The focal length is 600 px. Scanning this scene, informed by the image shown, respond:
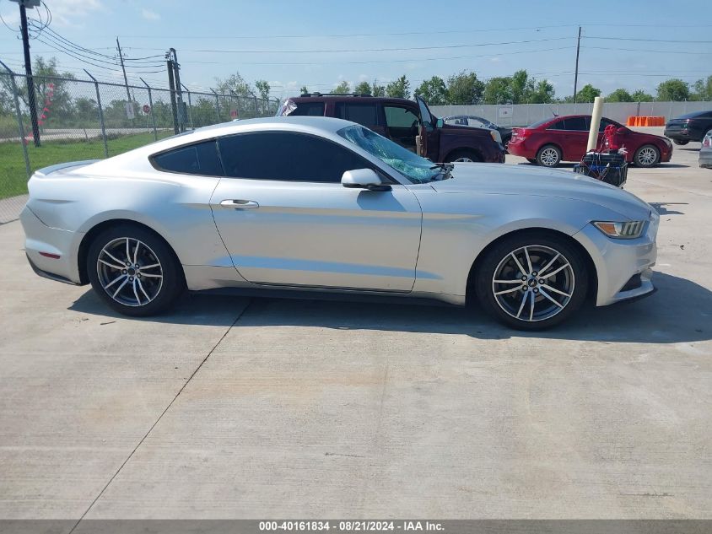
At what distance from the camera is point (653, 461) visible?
2872 mm

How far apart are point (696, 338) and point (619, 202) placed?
1.11m

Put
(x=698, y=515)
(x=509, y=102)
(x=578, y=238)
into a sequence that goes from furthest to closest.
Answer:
1. (x=509, y=102)
2. (x=578, y=238)
3. (x=698, y=515)

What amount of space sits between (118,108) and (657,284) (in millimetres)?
15634

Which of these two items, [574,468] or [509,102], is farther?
[509,102]

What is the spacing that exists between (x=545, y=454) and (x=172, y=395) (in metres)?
2.13

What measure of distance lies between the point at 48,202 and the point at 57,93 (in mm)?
13022

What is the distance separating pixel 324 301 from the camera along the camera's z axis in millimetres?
5121

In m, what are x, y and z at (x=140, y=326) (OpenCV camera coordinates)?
(-1.69, 0.46, 4.69)

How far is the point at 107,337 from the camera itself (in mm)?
4483

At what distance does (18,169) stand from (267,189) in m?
13.3

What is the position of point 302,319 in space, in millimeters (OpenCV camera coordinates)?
(-424, 414, 4738)

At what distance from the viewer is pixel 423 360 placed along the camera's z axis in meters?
3.96

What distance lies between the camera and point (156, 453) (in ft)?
9.87

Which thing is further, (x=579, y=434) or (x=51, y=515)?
(x=579, y=434)

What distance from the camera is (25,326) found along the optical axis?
4725 millimetres

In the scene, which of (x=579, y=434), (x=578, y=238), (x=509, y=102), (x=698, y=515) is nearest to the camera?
(x=698, y=515)

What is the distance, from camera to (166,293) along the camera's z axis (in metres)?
4.69

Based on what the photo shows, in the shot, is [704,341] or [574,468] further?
[704,341]

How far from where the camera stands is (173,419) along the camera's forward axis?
10.8 feet

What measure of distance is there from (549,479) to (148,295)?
10.9 feet

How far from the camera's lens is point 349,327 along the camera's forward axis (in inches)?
179

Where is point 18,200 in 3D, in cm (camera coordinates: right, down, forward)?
(-603, -119, 1069)
